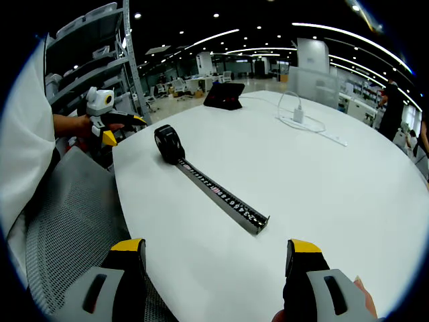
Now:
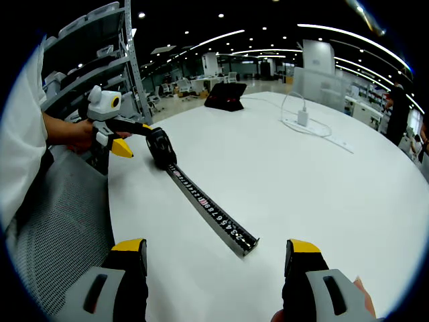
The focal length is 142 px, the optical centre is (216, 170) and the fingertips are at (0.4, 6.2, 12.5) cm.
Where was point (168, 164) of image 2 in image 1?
[177, 159]
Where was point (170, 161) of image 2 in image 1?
[179, 156]
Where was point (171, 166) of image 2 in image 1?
[180, 160]
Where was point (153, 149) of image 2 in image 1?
[163, 145]
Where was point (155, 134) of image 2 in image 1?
[165, 131]
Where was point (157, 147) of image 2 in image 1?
[167, 143]
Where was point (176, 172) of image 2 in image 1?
[186, 166]
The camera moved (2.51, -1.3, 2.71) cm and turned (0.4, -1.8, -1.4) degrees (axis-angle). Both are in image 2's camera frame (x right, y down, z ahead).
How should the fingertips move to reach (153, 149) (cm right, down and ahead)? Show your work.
Match in image 1: (163, 145)
Lens distortion: small
Corrected for the turn = (163, 145) rotated by (-0.4, 1.8, 1.4) degrees = (169, 145)
Disparity in x = 169 - 153 = 16 px
Pixels from centre = 169 - 216 = -47 px
Depth = (focal length · move right - pixels from centre · move ahead) / disparity = (142 · 2.51 - (-47) · 2.71) / 16 = (356.42 - (-127.37)) / 16 = 483.79 / 16 = 30.2 cm
Right of the camera ≈ -14.4 cm
Down from the camera ≈ -4.7 cm
From the fingertips = (right, down, depth) - fingertips = (-14.4, -4.7, 30.2) - (0.4, 6.2, 12.5) = (-14.8, -10.9, 17.7) cm
Between the fingers? no
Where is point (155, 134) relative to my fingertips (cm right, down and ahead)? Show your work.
Match in image 1: (165, 131)
Lens distortion: too large to triangulate
Depth ≈ 28.5 cm
Right of the camera ≈ -13.5 cm
Down from the camera ≈ -7.9 cm
From the fingertips = (right, down, depth) - fingertips = (-13.5, -7.9, 28.5) - (0.4, 6.2, 12.5) = (-13.9, -14.1, 16.0) cm
Between the fingers? no
